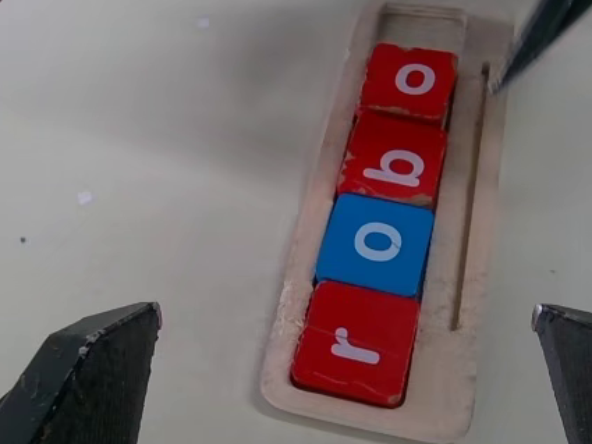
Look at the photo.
What would you say the width of the wooden tray at pixel <435, 412> is? Measure in m. Just the number.
0.060
The wooden tray at pixel <435, 412> is how far from the camera? Measure in m. Just the number.
0.147
